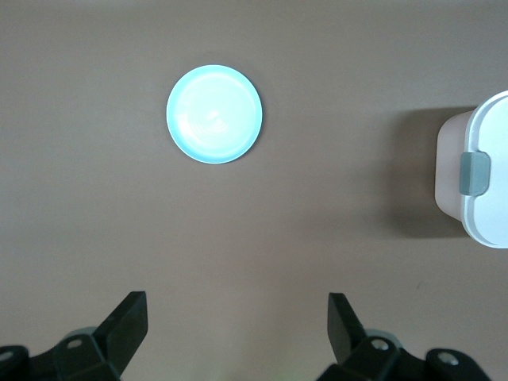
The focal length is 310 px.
The span of the blue plate near (214, 111) from edge to edge is 18 cm.
